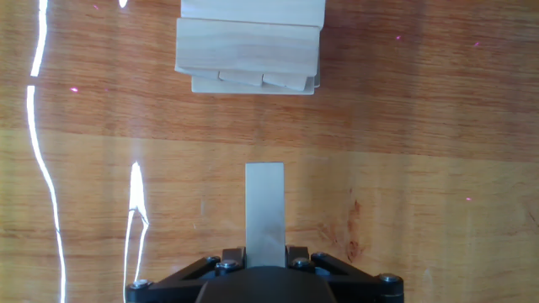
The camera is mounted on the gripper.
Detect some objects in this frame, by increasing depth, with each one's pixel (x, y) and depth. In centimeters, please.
light wooden block: [212, 45]; 20.2 cm
light wooden block: [210, 74]; 20.8 cm
light wooden block: [255, 78]; 21.3 cm
light wooden block: [297, 82]; 21.5 cm
light wooden block: [199, 84]; 23.5 cm

